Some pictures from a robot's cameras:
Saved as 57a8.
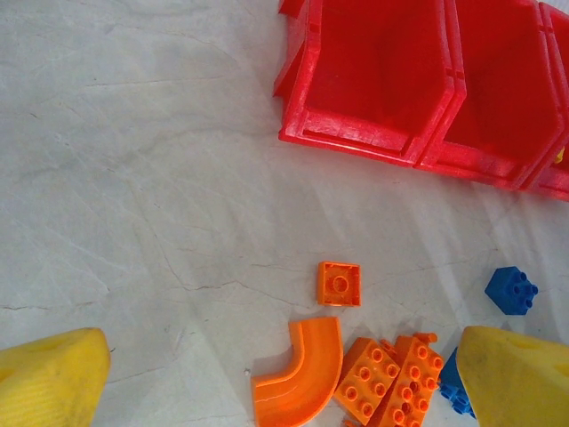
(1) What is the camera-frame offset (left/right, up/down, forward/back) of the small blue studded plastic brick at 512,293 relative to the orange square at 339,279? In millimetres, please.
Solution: 160 to the right / 19 down / 37 forward
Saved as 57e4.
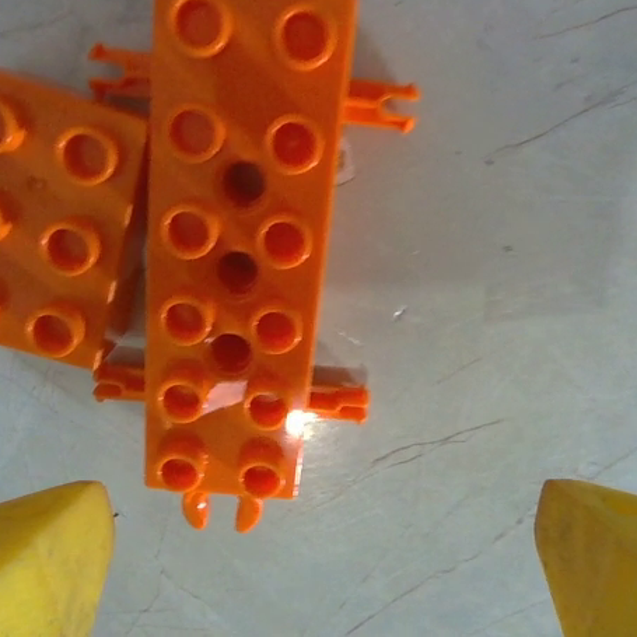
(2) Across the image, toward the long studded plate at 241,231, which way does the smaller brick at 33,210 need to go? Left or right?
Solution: right
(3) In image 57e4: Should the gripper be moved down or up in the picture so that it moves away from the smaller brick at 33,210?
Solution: down
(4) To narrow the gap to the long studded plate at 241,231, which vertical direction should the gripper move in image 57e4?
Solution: up
